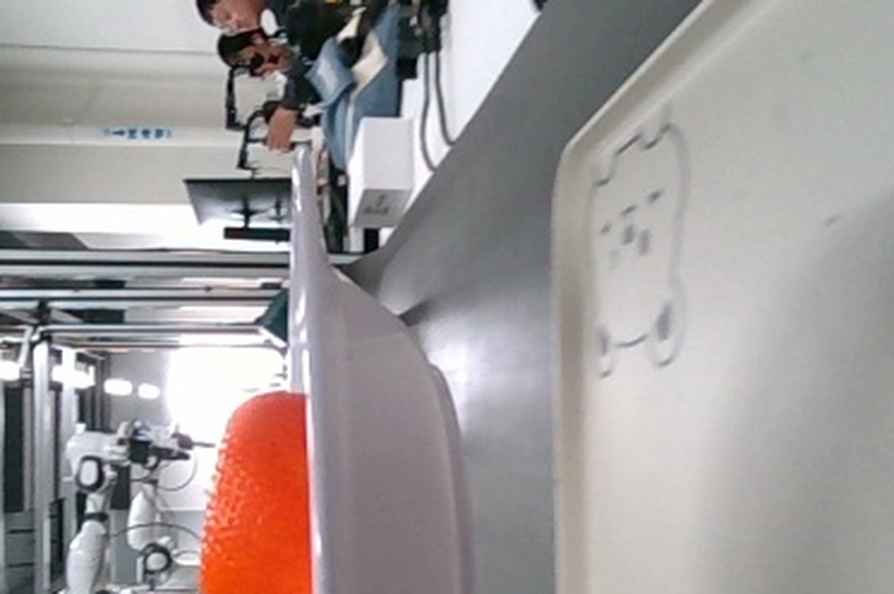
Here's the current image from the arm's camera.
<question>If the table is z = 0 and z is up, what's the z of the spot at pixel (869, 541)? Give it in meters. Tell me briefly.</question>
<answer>Its height is 0.000 metres.</answer>
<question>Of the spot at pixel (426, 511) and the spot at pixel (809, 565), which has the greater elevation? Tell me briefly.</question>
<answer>It's the spot at pixel (426, 511).</answer>
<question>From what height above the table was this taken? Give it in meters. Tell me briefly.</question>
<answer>It's 0.145 metres up.</answer>
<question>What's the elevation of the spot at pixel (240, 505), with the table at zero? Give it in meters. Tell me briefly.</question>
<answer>Its height is 0.155 metres.</answer>
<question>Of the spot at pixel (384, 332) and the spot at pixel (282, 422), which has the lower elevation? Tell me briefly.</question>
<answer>The spot at pixel (384, 332) is lower.</answer>
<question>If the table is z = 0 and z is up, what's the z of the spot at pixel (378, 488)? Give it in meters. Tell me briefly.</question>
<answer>Its height is 0.126 metres.</answer>
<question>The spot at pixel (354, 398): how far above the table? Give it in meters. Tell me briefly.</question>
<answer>Its height is 0.131 metres.</answer>
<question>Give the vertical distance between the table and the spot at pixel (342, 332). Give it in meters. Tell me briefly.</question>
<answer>Its height is 0.134 metres.</answer>
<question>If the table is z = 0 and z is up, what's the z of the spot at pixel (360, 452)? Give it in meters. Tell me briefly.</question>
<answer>It's 0.130 metres up.</answer>
